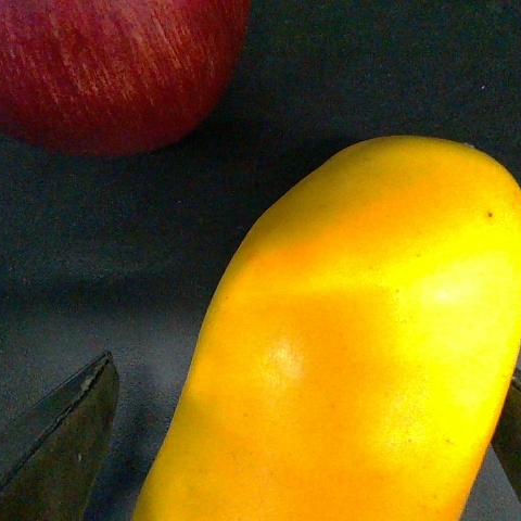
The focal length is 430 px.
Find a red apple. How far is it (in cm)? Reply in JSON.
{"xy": [76, 76], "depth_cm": 7.6}
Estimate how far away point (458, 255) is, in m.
0.072
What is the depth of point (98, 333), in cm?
12.5
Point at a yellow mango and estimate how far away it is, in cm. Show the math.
Position in the image: (354, 360)
Endpoints: (212, 300), (501, 406)
Size in the image = sqrt((501 - 212)^2 + (406 - 300)^2) = 308 px
Real size: about 5.6 cm
Depth = focal length * real size / size in the image = 430 * 5.6 / 308 = 7.8 cm
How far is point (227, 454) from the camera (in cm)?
7.5
